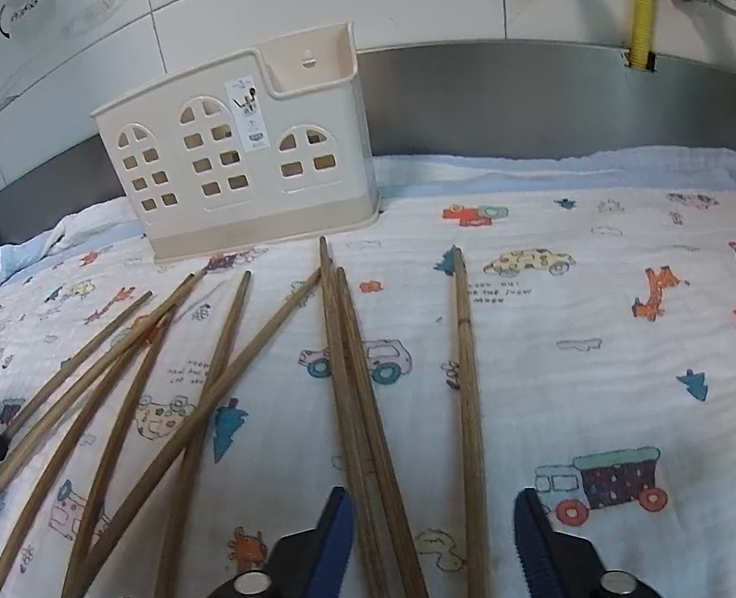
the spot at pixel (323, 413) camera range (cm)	18.7
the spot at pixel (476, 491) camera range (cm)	14.0
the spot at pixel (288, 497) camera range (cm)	15.7
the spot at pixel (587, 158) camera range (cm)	36.8
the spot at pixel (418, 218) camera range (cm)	31.1
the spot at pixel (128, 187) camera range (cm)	30.9
